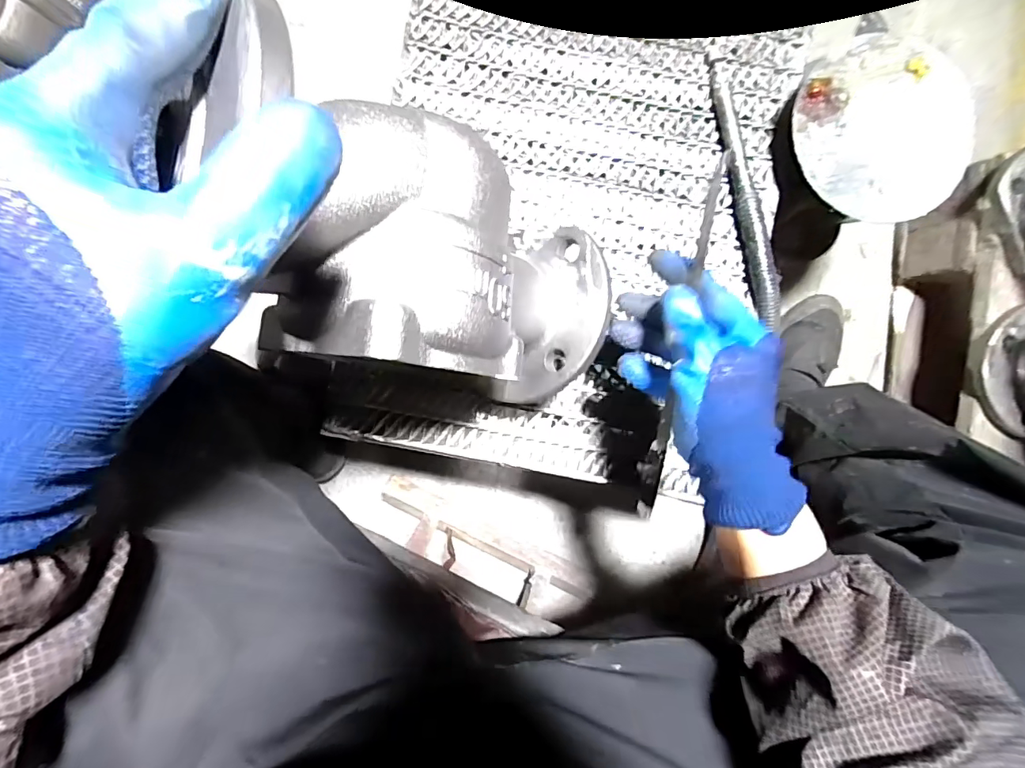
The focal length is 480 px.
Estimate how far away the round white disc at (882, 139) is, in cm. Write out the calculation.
Edge pixels: (882, 32), (882, 223)
Actual span: about 17.3 cm
Span in pixels = 223 - 32 = 191 px
Depth = focal length * actual span / span in pixels = 480 * 17.3 / 191 = 43.5 cm
